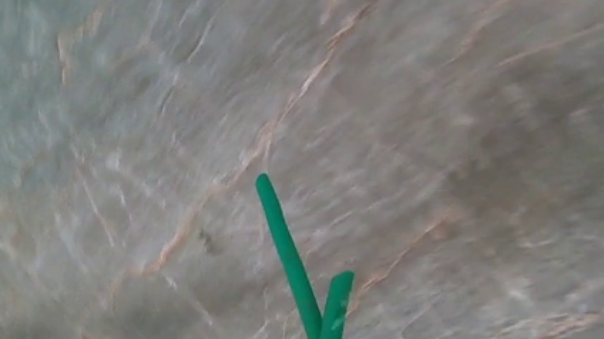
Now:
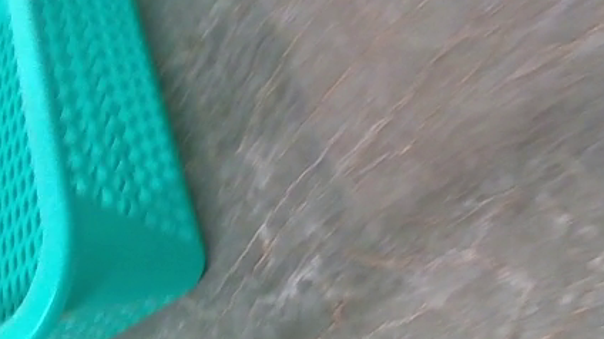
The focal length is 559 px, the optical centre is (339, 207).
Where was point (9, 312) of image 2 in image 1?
out of view
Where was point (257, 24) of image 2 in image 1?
out of view
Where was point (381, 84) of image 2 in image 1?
out of view
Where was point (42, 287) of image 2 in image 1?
out of view
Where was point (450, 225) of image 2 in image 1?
out of view
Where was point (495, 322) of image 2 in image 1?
out of view
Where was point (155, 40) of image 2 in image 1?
out of view
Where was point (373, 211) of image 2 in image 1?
out of view
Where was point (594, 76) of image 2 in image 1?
out of view
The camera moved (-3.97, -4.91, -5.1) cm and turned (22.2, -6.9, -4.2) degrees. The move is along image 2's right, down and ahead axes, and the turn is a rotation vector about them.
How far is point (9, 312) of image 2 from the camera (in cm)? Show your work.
Match in image 1: out of view, so can't triangulate
Depth ≈ 33.3 cm
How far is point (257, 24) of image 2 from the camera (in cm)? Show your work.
Match in image 1: out of view, so can't triangulate
Depth ≈ 28.3 cm
